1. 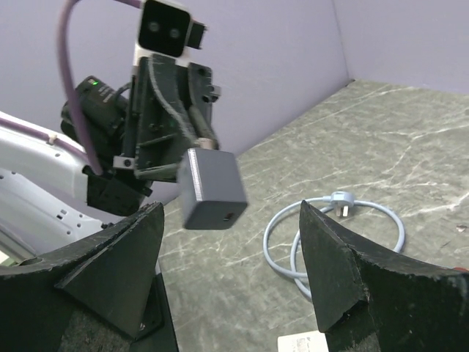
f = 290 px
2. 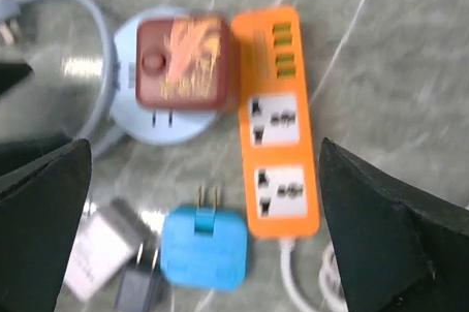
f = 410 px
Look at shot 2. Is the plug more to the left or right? Left.
